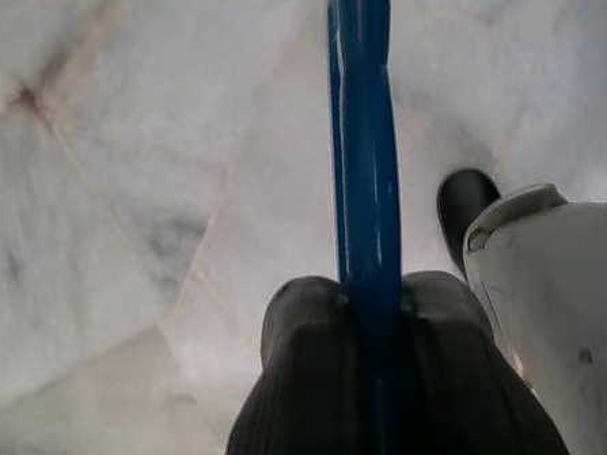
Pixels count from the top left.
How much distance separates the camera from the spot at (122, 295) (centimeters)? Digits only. 69.4
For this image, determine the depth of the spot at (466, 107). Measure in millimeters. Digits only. 586
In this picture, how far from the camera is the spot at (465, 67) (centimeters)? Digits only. 57.9
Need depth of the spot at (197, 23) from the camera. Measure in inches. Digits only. 24.9
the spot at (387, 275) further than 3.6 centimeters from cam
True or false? true
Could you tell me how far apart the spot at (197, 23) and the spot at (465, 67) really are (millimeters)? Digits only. 297
